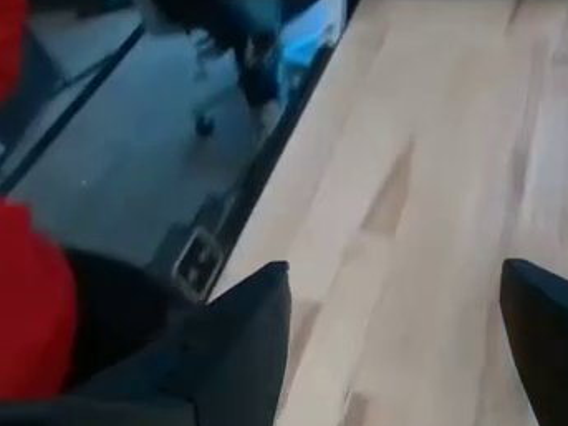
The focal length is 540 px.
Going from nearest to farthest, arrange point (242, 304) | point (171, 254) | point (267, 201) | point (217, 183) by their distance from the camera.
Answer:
1. point (242, 304)
2. point (171, 254)
3. point (267, 201)
4. point (217, 183)

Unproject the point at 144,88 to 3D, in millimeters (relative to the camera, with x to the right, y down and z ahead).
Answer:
(-525, -478, 2113)

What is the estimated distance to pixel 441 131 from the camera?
47.6 cm

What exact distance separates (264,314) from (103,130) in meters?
2.076

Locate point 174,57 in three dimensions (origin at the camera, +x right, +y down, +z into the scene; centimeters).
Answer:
(-43.1, -62.6, 218.8)

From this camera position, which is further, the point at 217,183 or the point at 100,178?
the point at 100,178

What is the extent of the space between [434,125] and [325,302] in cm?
19.9

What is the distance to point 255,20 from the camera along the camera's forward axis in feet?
3.664

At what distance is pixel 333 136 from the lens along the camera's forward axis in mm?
513

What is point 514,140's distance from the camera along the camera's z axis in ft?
1.464

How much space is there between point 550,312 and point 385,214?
1.194 ft

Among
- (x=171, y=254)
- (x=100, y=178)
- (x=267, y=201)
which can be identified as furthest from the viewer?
(x=100, y=178)

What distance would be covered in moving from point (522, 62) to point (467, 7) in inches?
4.50

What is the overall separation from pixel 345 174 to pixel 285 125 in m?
0.098

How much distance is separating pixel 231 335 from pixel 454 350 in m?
0.319

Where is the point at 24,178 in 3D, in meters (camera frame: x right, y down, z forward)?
(-0.901, -0.125, 1.996)

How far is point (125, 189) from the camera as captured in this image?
5.920 feet

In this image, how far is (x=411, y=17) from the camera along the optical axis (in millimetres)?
589

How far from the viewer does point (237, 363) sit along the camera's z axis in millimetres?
73

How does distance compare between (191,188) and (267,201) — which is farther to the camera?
(191,188)

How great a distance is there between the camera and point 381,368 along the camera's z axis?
0.366 meters

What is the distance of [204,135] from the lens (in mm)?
1846

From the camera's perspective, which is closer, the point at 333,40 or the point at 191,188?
the point at 333,40
